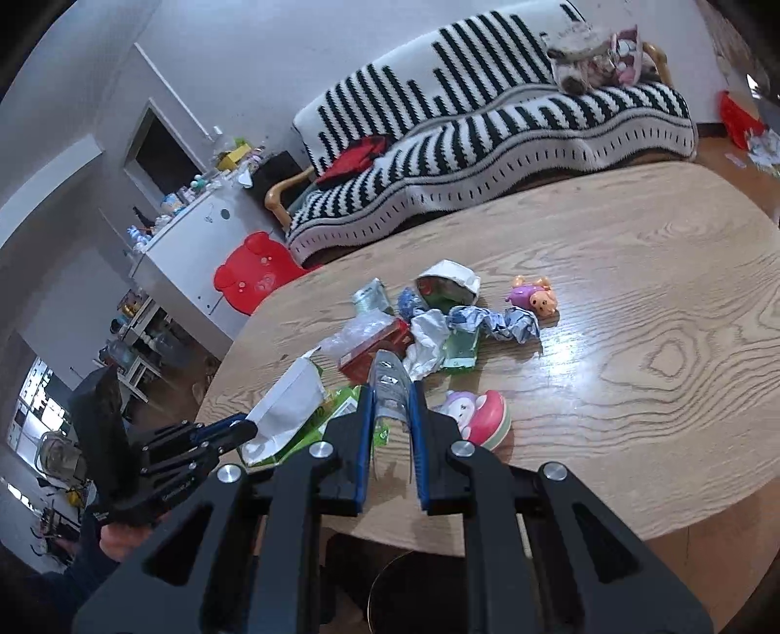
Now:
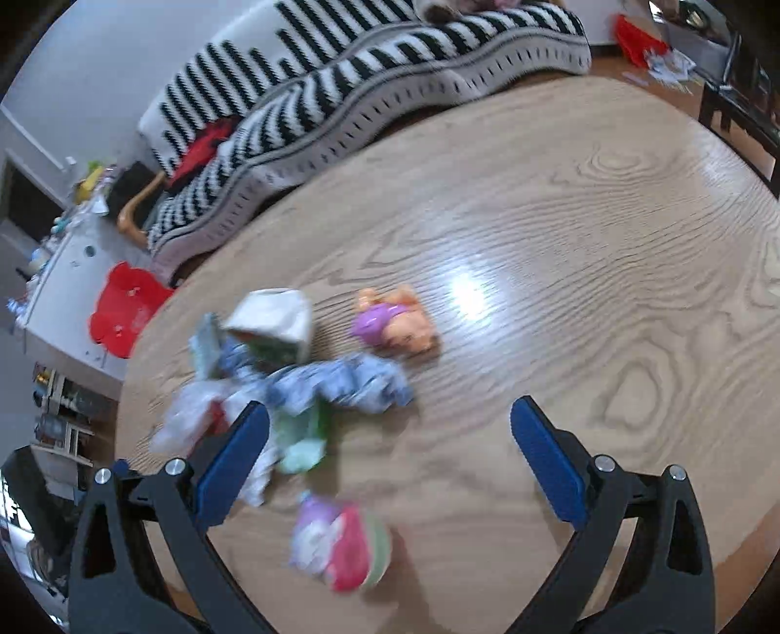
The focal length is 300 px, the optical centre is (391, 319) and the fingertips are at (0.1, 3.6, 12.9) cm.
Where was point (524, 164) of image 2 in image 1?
[625, 222]
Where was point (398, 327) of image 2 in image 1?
[540, 295]
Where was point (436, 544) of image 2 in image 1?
[537, 433]
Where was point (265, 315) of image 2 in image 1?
[456, 272]
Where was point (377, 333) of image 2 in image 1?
[526, 297]
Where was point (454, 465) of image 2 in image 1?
[559, 383]
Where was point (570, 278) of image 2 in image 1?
[640, 290]
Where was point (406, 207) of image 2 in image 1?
[546, 238]
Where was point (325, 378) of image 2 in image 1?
[489, 315]
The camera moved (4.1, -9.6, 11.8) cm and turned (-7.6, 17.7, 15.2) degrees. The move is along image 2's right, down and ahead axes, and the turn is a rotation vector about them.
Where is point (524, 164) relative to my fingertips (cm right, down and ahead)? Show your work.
In image 1: (625, 222)
Lens distortion: too large to triangulate
Depth: about 23.2 cm
Right of the camera: about 12.5 cm
Down from the camera: about -14.5 cm
From the fingertips = (right, down, depth) - fingertips = (12.5, -14.5, 23.2) - (0.1, 3.6, 12.9) = (12.4, -18.1, 10.3) cm
Between the fingers? no
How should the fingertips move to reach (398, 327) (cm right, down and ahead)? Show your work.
In image 1: (540, 295)
Lens distortion: too large to triangulate
Depth: about 18.9 cm
Right of the camera = (x - centre x) * depth / focal length = (398 - 391) * 18.9 / 300 = 0.4 cm
Down from the camera = (y - centre y) * depth / focal length = (327 - 319) * 18.9 / 300 = 0.5 cm
From the fingertips = (right, down, depth) - fingertips = (0.4, 0.5, 18.9) - (0.1, 3.6, 12.9) = (0.3, -3.1, 6.0) cm
Between the fingers? no
